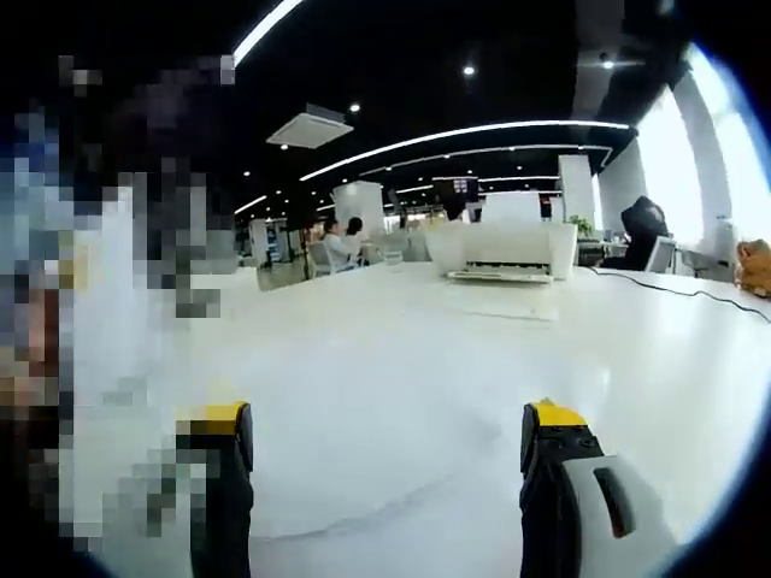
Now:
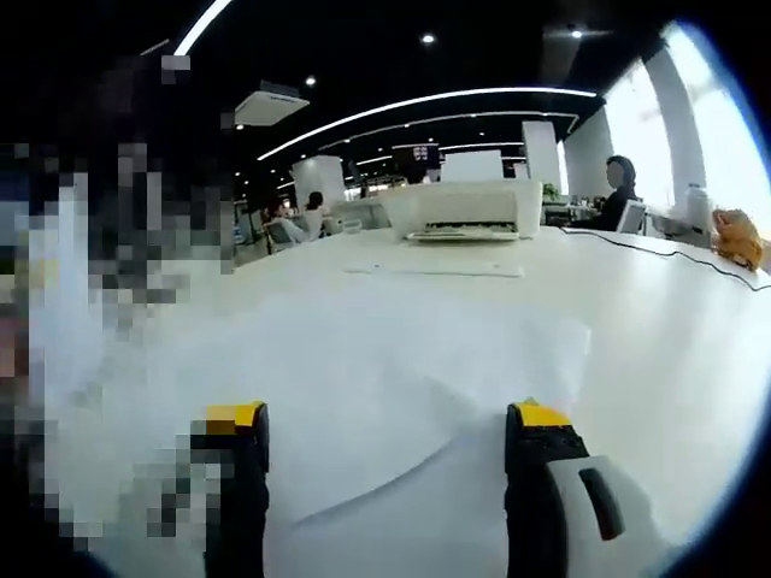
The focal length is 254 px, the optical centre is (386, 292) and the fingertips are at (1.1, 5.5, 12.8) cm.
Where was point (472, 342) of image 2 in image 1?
[500, 381]
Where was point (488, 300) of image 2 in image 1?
[519, 343]
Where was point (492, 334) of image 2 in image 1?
[519, 375]
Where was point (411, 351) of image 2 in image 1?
[443, 386]
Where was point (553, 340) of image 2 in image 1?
[578, 381]
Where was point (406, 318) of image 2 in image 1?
[442, 356]
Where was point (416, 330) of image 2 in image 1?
[450, 368]
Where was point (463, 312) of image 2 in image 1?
[495, 354]
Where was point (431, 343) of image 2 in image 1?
[463, 380]
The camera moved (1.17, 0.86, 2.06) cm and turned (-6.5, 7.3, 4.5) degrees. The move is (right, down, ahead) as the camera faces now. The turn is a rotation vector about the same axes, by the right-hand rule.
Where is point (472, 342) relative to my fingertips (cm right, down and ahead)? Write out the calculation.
Same point in image 1: (500, 381)
Lens distortion: too large to triangulate
Depth ≈ 18.5 cm
Right of the camera ≈ 6.6 cm
Down from the camera ≈ 3.8 cm
From the fingertips = (right, down, depth) - fingertips = (6.6, 3.8, 18.5) - (1.1, 5.5, 12.8) = (5.5, -1.7, 5.7) cm
Between the fingers? no
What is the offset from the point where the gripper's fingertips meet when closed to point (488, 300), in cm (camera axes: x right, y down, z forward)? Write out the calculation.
Same point in image 1: (519, 343)
Lens distortion: too large to triangulate
Depth ≈ 25.4 cm
Right of the camera ≈ 10.8 cm
Down from the camera ≈ 0.8 cm
From the fingertips = (right, down, depth) - fingertips = (10.8, 0.8, 25.4) - (1.1, 5.5, 12.8) = (9.7, -4.7, 12.6) cm
Between the fingers? no
